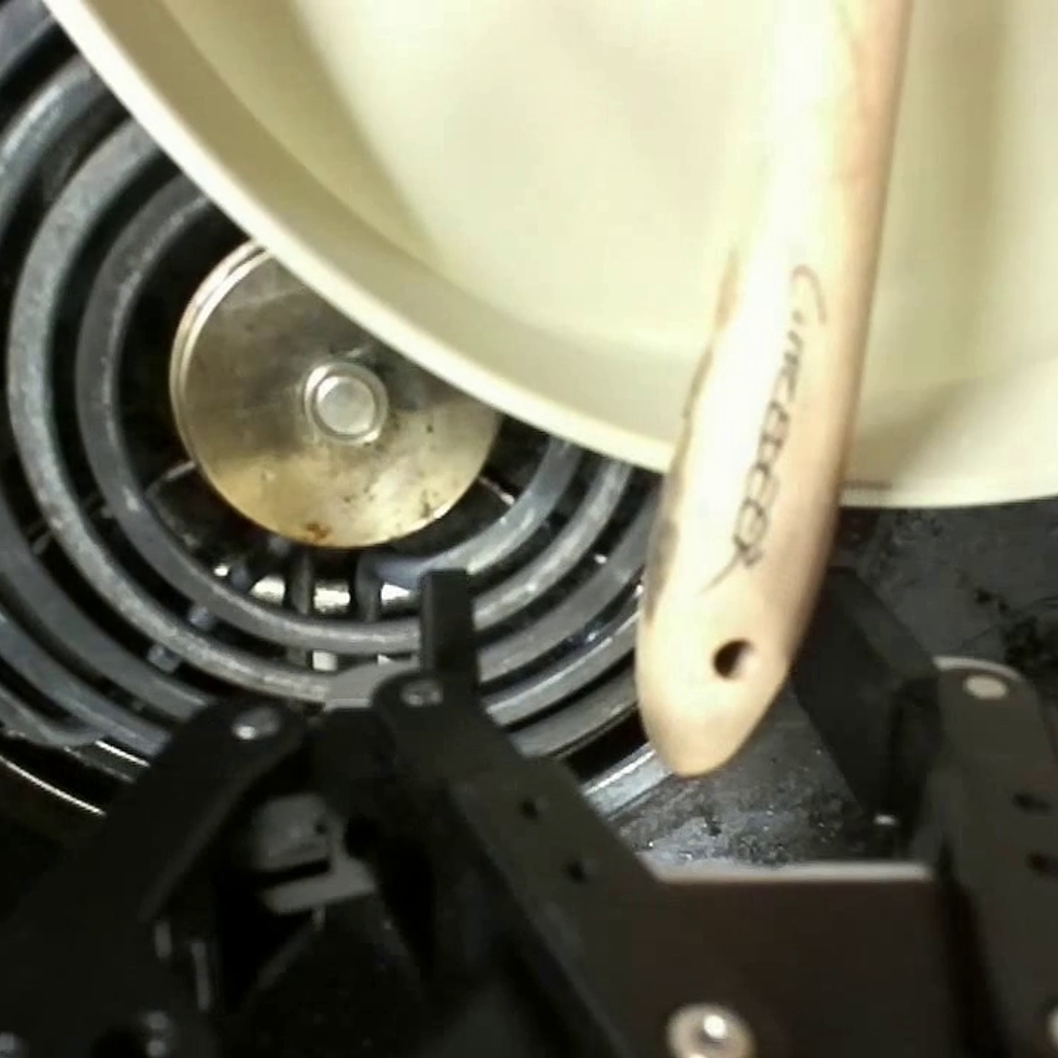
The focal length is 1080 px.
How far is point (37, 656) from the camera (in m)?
0.210
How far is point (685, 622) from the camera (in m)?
0.142
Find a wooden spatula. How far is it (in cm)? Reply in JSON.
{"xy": [755, 476], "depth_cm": 14.1}
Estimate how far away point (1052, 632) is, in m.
0.256
